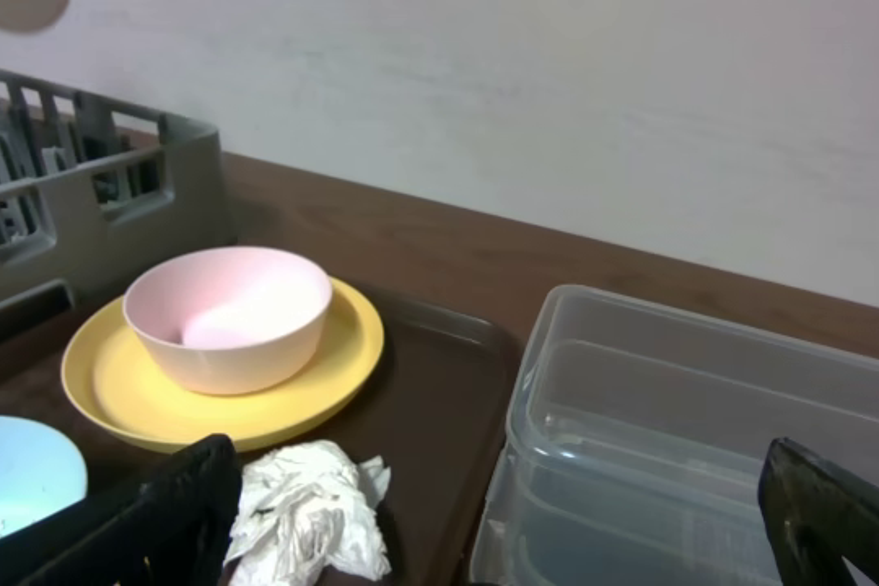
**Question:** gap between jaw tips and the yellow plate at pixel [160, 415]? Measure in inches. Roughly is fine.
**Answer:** My estimate: 11 inches.

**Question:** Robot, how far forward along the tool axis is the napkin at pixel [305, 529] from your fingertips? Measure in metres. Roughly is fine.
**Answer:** 0.09 metres along the approach axis.

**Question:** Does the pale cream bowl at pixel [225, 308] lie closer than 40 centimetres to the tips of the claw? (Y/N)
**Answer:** Y.

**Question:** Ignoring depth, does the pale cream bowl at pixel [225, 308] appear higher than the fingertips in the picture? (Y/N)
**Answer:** Y.

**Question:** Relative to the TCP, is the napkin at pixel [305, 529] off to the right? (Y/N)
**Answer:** N.

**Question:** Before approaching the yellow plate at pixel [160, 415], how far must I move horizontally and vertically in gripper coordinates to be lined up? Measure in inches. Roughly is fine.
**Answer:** Aligning the claw with the yellow plate at pixel [160, 415] in the end effector's frame takes 7 inches to the left and 5 inches down.

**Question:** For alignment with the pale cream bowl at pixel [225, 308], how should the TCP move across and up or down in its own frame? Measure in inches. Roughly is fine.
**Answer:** It's 7 inches to the left and 4 inches down in the gripper's frame.

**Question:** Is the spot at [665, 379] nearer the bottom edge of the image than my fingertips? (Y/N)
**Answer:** N.

